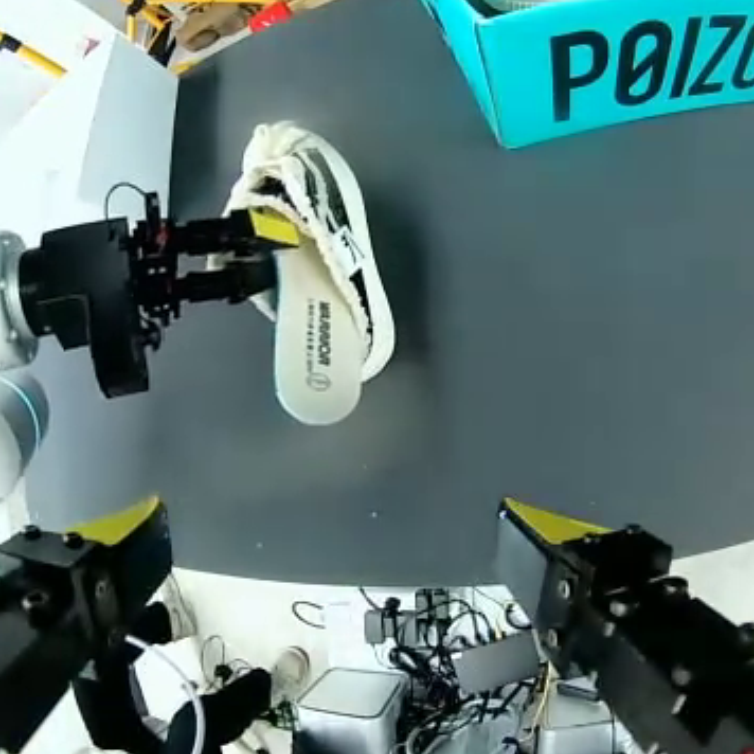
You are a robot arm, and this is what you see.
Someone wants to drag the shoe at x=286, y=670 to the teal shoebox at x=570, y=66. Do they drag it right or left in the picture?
right
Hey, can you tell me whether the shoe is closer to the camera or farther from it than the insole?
farther
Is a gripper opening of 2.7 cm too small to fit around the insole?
yes
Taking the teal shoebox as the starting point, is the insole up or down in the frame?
down
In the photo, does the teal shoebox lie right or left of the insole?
right
